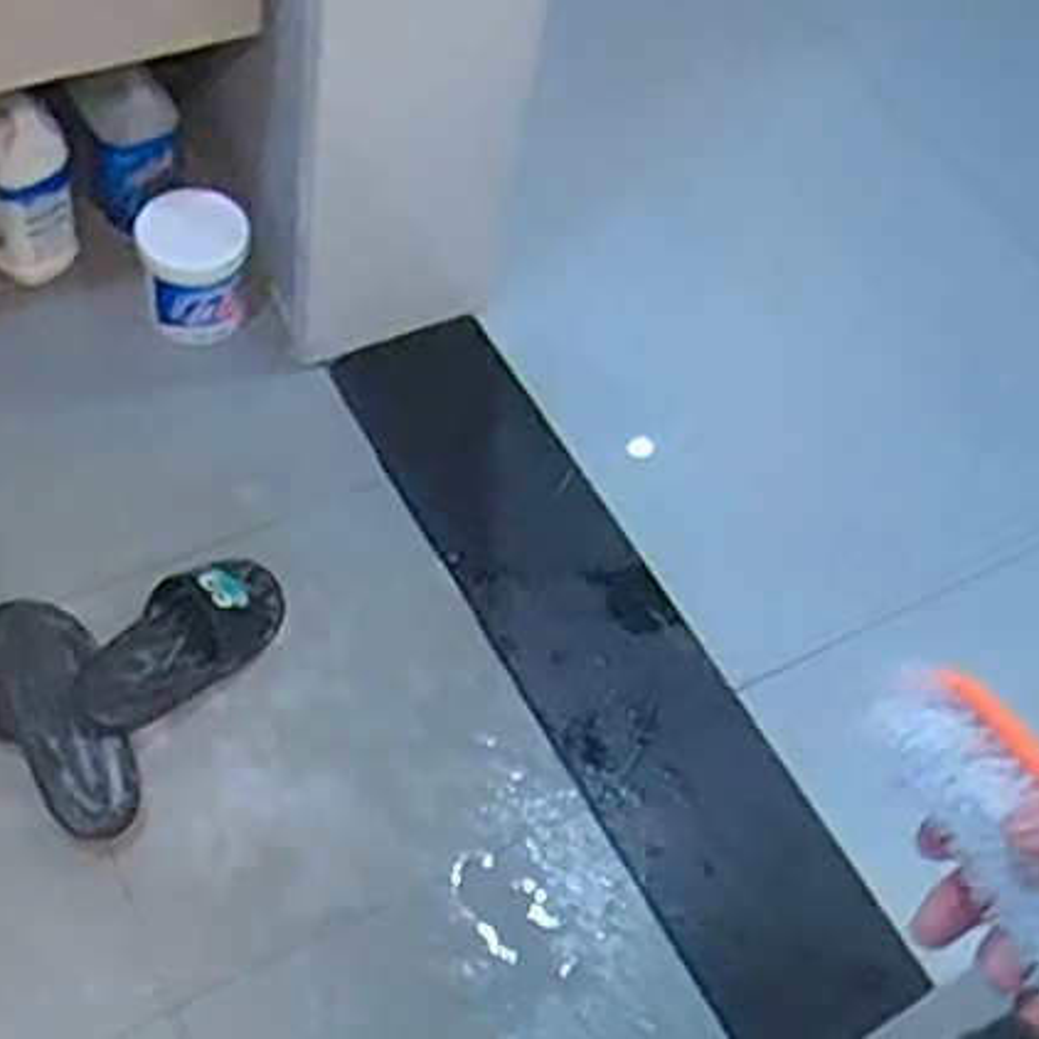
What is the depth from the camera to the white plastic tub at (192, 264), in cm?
150.7
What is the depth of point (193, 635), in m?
1.276
